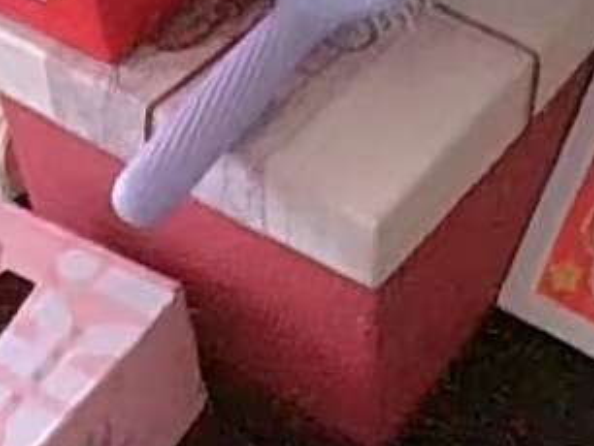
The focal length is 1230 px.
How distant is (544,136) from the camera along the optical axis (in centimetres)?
59.5

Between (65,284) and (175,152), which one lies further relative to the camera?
(65,284)

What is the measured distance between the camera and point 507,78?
19.32 inches

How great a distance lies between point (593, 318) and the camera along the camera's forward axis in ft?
1.964

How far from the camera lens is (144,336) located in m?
0.512

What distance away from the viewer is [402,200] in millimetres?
457

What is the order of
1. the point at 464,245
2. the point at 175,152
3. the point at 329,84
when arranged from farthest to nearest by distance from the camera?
the point at 464,245, the point at 329,84, the point at 175,152

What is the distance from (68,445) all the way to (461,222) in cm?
23.4

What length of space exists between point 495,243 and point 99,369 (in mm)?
217

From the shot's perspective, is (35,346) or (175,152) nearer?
(175,152)

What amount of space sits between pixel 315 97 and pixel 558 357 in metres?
0.207

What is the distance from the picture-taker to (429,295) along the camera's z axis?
62.5cm

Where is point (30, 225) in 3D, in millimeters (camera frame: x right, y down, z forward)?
(-120, 1, 550)

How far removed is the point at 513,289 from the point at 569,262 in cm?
3.1

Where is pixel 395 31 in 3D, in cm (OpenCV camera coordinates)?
(4.0, -7.8, 50.9)

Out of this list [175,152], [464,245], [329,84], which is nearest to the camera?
[175,152]

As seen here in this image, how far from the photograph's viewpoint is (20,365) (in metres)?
0.502

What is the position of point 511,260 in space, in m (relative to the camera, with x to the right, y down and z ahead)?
(0.106, 0.019, 0.611)

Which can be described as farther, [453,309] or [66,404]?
[453,309]

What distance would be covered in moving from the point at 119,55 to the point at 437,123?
13.4cm

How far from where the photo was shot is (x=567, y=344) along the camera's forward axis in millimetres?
605

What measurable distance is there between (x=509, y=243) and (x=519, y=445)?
0.335 ft

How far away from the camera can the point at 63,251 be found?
54.1 centimetres
